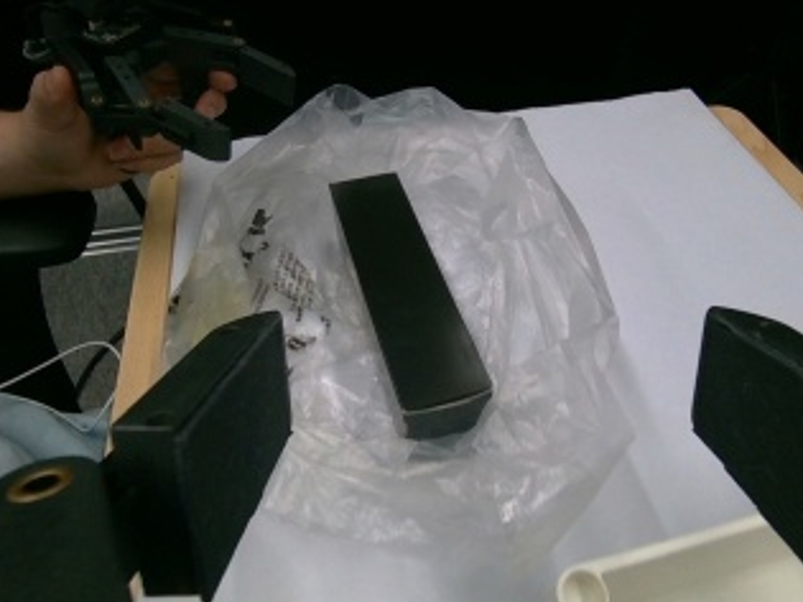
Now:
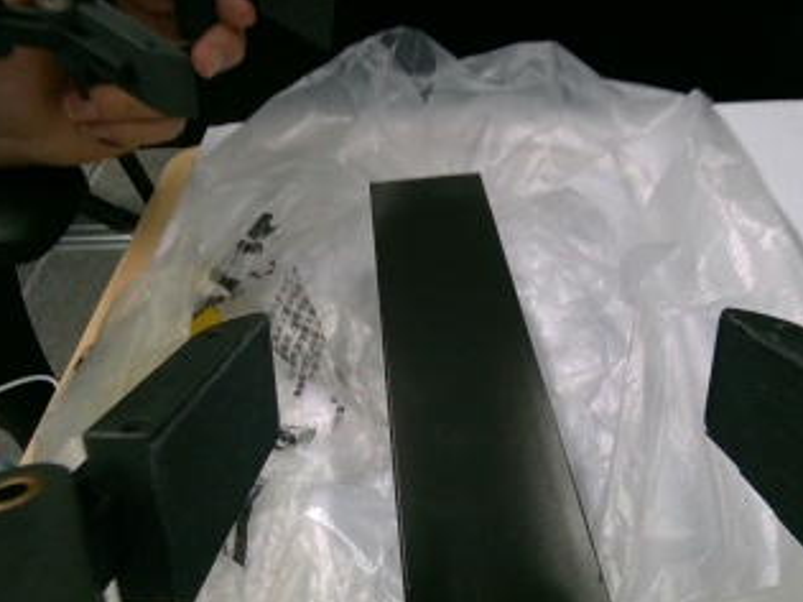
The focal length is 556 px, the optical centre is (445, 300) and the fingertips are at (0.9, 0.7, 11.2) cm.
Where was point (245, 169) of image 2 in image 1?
[245, 182]
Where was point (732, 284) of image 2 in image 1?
[533, 222]
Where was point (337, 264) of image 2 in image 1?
[309, 237]
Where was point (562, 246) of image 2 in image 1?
[451, 213]
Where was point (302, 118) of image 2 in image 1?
[282, 147]
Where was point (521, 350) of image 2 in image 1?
[438, 282]
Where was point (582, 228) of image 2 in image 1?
[464, 200]
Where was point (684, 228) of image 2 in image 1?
[509, 196]
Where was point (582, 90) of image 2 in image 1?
[453, 116]
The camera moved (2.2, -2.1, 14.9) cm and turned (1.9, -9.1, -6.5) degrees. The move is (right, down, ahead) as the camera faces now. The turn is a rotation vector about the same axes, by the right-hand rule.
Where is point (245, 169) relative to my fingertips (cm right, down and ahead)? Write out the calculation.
In image 1: (245, 182)
Lens distortion: small
Without the rotation = (245, 182) rotated by (-1.9, 9.1, 6.5) degrees = (354, 190)
Parallax in x = 354 - 245 = 109 px
Pixels from centre = 354 - 445 = -91 px
Depth = (focal length * move right - pixels from centre * move ahead) / parallax = (556 * 2.2 - (-91) * 14.9) / 109 = (1223.2 - (-1355.9)) / 109 = 2579.1 / 109 = 23.7 cm
Right of the camera = (x - centre x) * depth / focal length = (245 - 445) * 23.7 / 556 = -8.5 cm
Down from the camera = (y - centre y) * depth / focal length = (169 - 300) * 23.7 / 556 = -5.6 cm
From the fingertips = (right, down, depth) - fingertips = (-8.5, -5.6, 23.7) - (0.9, 0.7, 11.2) = (-9.4, -6.3, 12.5) cm
Between the fingers? no
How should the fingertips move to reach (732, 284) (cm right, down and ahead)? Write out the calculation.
In image 1: (533, 222)
Lens distortion: small
Without the rotation = (533, 222) rotated by (-1.9, 9.1, 6.5) degrees = (634, 254)
Parallax in x = 634 - 732 = -98 px
Pixels from centre = 634 - 445 = 189 px
Depth = (focal length * move right - pixels from centre * move ahead) / parallax = (556 * 2.2 - 189 * 14.9) / (-98) = (1223.2 - 2816.1) / (-98) = -1592.9 / (-98) = 16.3 cm
Right of the camera = (x - centre x) * depth / focal length = (732 - 445) * 16.3 / 556 = 8.4 cm
Down from the camera = (y - centre y) * depth / focal length = (284 - 300) * 16.3 / 556 = -0.5 cm
From the fingertips = (right, down, depth) - fingertips = (8.4, -0.5, 16.3) - (0.9, 0.7, 11.2) = (7.5, -1.2, 5.1) cm
Between the fingers? no
